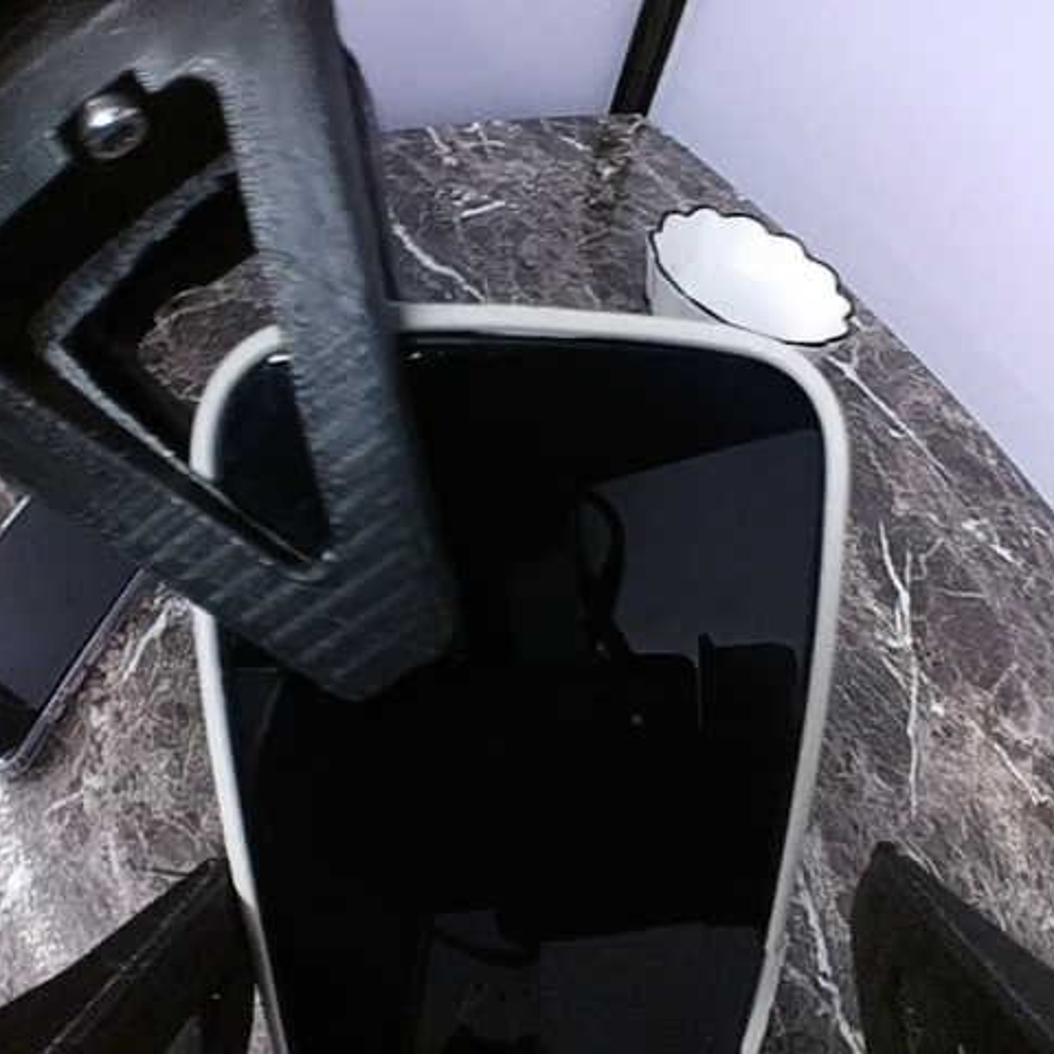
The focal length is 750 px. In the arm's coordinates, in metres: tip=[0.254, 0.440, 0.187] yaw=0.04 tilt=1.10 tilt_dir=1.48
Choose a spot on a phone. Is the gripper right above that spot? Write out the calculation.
Phone: at (1, 657)
Where the gripper would land: (557, 910)
Error right in the image ≈ -0.181 m
Error up in the image ≈ 0.086 m
Image right, in the arm's axes = (cos(yaw), sin(yaw)) = (cos(0.04), sin(0.04)) = (0.999, 0.040)
Image up, in the arm's axes = (-sin(yaw), cos(yaw)) = (-0.040, 0.999)
Move = error right * image right + error up * image up = -0.181 * (0.999, 0.040) + 0.086 * (-0.040, 0.999) = (-0.184, 0.079) m
New position = tip + move = (0.254, 0.440) + (-0.184, 0.079) = (0.070, 0.519) m
Length of the move = sqrt((-0.184)^2 + 0.079^2) = 0.200 m
Lined up (within 0.02 m)? 0.200 >= 0.02, so no
